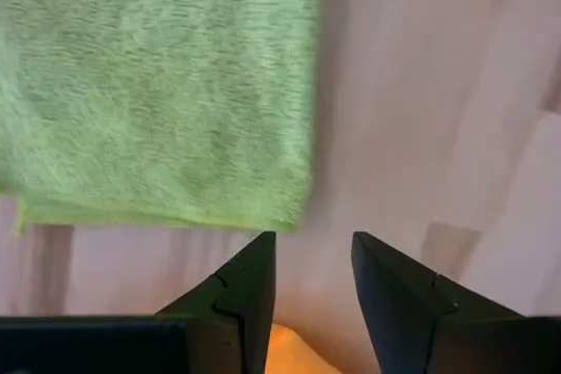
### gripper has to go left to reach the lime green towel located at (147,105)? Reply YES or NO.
YES

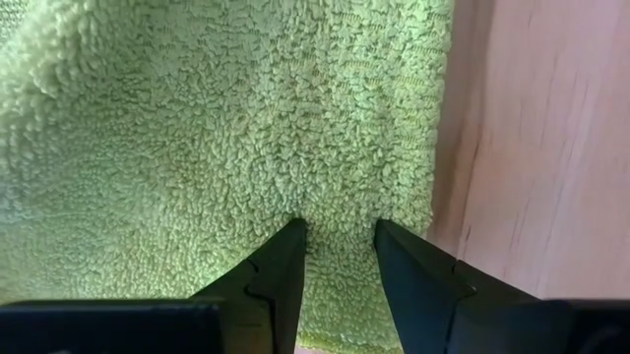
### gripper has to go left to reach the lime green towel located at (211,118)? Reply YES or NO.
YES

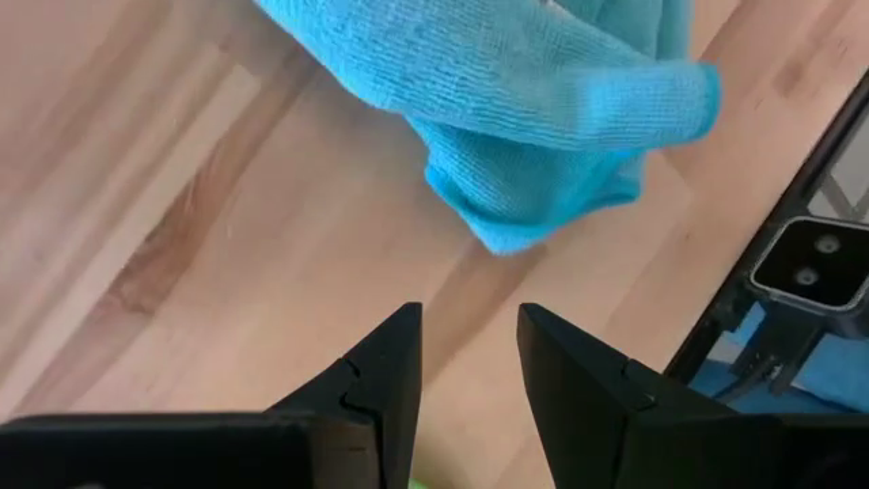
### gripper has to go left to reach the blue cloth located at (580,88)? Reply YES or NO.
NO

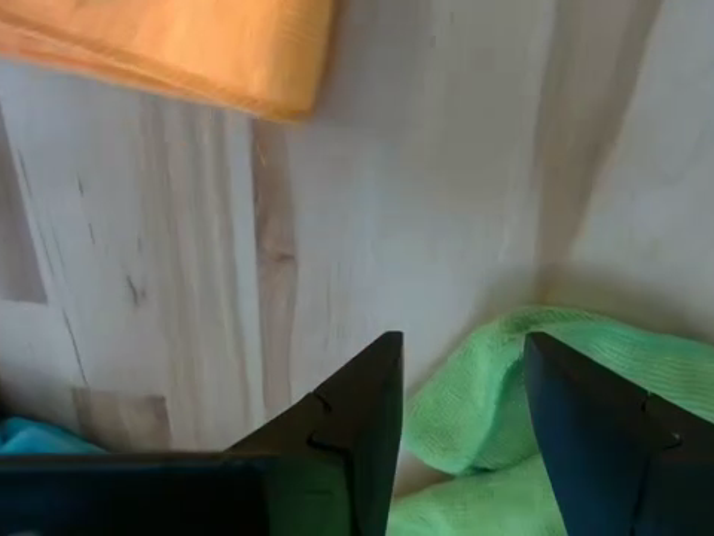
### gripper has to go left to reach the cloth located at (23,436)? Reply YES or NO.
YES

